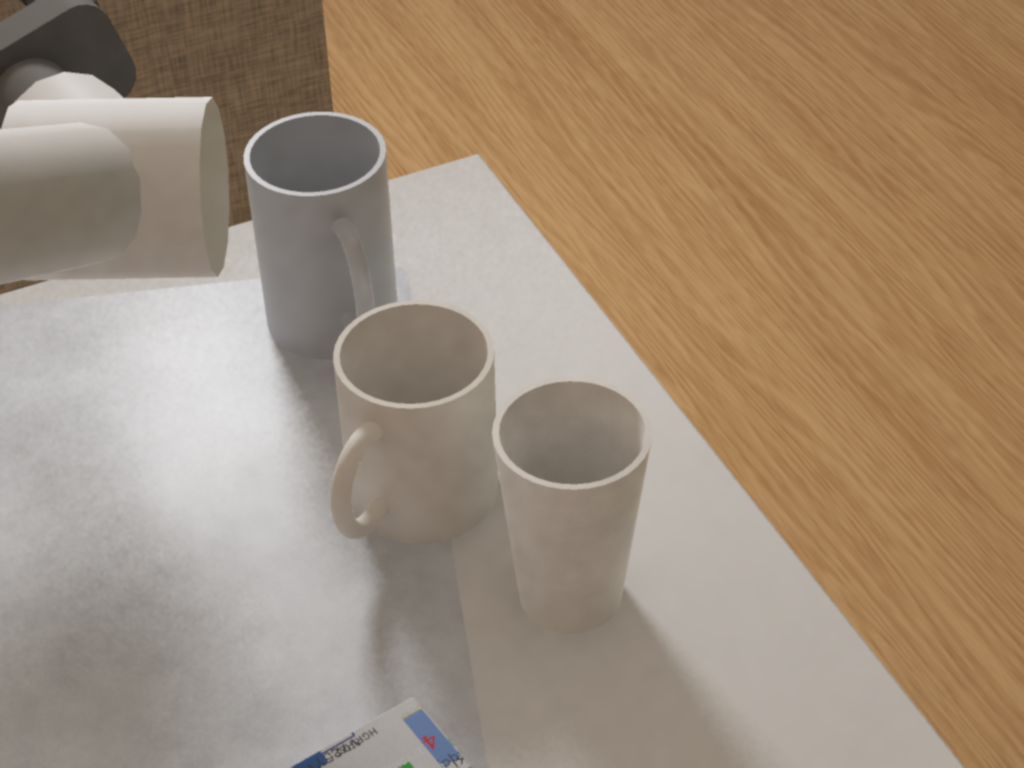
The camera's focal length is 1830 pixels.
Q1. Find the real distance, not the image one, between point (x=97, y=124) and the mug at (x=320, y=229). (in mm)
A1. 197mm.

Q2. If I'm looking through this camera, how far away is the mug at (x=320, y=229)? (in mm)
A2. 959mm.

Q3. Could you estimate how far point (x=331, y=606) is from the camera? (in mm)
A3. 892mm.

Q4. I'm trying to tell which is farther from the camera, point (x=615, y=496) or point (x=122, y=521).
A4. Point (x=122, y=521).

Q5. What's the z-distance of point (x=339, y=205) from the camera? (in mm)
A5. 952mm.

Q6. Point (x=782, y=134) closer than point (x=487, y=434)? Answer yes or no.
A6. No.

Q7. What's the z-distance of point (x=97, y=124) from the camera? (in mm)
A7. 781mm.

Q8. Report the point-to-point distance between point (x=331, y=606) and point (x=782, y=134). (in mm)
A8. 1433mm.

